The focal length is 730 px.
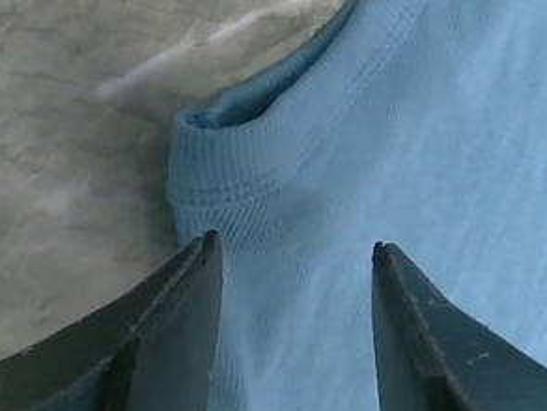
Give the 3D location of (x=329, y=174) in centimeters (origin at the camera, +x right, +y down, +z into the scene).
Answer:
(1.6, -0.9, 20.6)

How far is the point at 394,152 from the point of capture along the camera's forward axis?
211 millimetres

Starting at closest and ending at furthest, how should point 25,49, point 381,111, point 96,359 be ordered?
point 96,359
point 25,49
point 381,111

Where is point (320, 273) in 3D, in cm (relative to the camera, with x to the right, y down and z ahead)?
(1.5, 2.1, 22.4)

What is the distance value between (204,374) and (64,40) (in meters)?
0.076

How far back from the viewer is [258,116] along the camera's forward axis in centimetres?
18.3

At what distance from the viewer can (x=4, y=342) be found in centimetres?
17.7

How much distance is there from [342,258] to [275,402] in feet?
0.175

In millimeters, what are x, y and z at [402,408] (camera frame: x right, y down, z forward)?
(16, 26, 93)

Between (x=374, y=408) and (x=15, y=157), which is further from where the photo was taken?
(x=374, y=408)

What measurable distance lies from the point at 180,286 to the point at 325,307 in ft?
0.401

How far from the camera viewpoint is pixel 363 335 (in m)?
0.244

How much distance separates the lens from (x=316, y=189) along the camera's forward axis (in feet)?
0.681

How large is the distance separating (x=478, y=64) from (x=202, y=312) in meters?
0.127

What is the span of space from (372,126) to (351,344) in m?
0.079

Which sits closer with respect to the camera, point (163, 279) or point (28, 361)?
point (28, 361)

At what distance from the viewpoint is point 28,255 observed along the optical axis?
0.562 feet

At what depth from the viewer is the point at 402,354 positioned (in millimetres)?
94

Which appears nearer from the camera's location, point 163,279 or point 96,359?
point 96,359

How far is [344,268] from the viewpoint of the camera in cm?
22.7

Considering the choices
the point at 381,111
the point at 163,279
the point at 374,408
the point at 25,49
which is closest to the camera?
the point at 163,279

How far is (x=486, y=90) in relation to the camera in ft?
0.715

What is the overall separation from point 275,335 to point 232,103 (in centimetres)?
8.1
